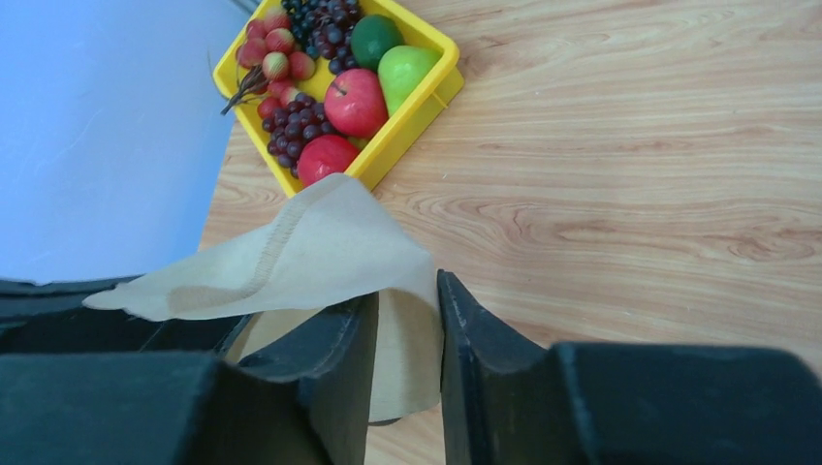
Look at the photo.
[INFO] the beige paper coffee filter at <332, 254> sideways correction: Left: 0.7 inches
